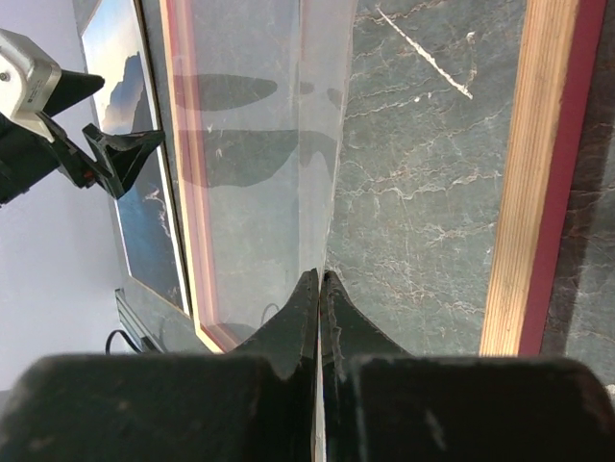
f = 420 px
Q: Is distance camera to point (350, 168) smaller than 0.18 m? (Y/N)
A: N
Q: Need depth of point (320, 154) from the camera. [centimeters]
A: ~25.4 cm
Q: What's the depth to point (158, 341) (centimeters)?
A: ~68.9 cm
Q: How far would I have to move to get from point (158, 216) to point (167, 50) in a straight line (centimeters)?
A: ~22.7 cm
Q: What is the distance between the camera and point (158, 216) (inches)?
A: ~21.1 in
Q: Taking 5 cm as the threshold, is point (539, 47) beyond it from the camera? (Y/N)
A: Y
